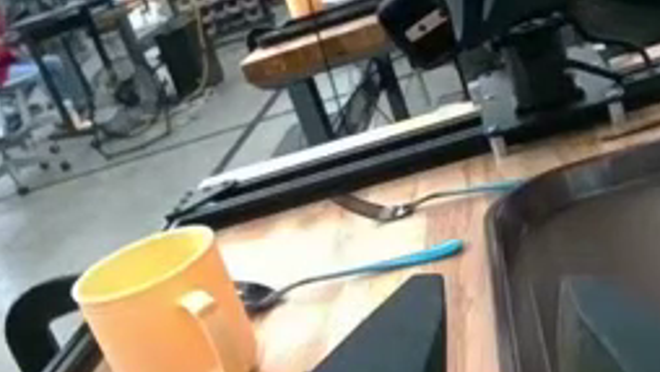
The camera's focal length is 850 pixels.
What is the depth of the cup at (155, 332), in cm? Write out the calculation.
Physical size ≈ 8.2 cm
Edges: (104, 358), (234, 293)
Size in the image = √((234 − 104)² + (358 − 293)²) = 145 px
Distance = focal length × physical size ÷ size in the image = 850 × 8.2 ÷ 145 = 48.1 cm
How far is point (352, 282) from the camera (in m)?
0.603
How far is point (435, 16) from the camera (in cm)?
61.0
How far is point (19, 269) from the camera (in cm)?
364.1
